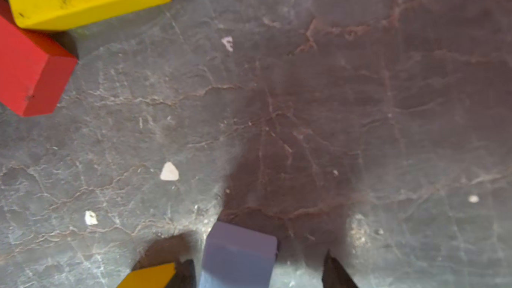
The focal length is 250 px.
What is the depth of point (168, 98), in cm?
11.0
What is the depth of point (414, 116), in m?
0.098
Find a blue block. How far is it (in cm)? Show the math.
Pixel: (240, 252)
Edges: (202, 266), (269, 281)
Span in pixels = sqrt((269 - 202)^2 + (281 - 266)^2) = 69 px
True span: about 2.7 cm
Distance = focal length * true span / span in pixels = 250 * 2.7 / 69 = 9.8 cm
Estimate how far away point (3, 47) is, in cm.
10.0
